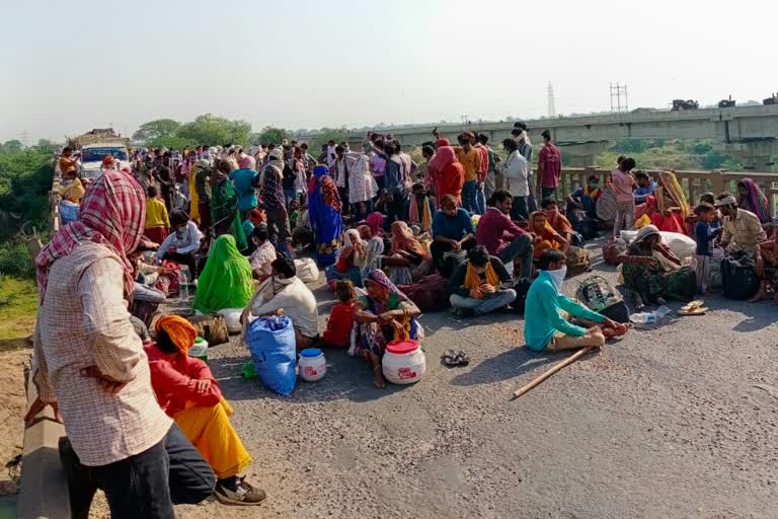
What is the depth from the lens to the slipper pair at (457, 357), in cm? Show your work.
Opposite edges: (441, 358), (470, 358)
Actual size parallel to the image plane ≈ 27.6 cm
Size in pixels = 470 − 441 = 29 px
Focal length ≈ 690 px
Distance from the camera = focal length × actual size / size in pixels = 690 × 27.6 / 29 = 656.7 cm
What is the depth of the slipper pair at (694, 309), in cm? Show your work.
Opposite edges: (677, 311), (708, 309)
Actual size parallel to the image plane ≈ 33.3 cm
Size in pixels = √((708 − 677)² + (311 − 309)²) = 31 px
Distance from the camera = focal length × actual size / size in pixels = 690 × 33.3 / 31 = 741.2 cm
